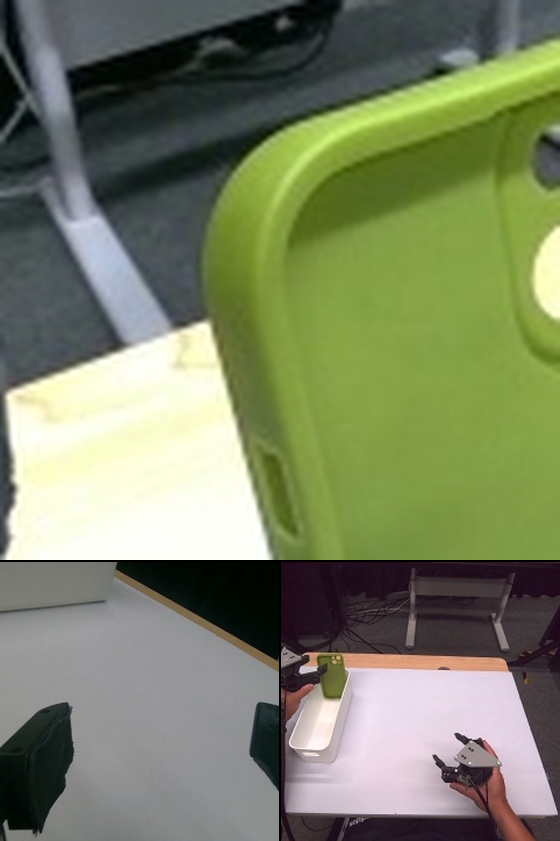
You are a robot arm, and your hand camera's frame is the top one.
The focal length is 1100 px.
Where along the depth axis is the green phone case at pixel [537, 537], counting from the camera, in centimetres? ~14 centimetres
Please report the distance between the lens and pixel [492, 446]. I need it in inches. ~5 inches
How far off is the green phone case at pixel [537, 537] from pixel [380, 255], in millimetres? ~45 millimetres
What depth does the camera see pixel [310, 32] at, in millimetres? ~2182 millimetres
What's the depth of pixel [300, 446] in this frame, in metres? ~0.11 metres
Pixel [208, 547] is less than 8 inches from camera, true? no
